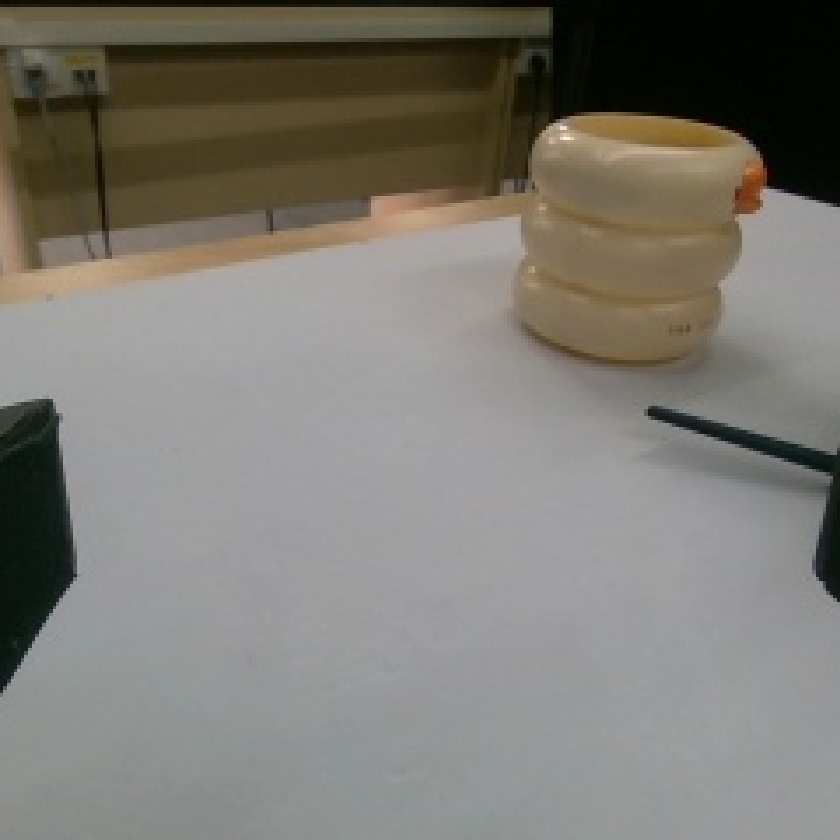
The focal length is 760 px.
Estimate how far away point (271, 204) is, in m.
1.753
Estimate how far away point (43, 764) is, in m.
0.178
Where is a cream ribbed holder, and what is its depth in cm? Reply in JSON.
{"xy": [649, 180], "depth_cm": 31.4}
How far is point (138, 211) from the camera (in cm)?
160.8
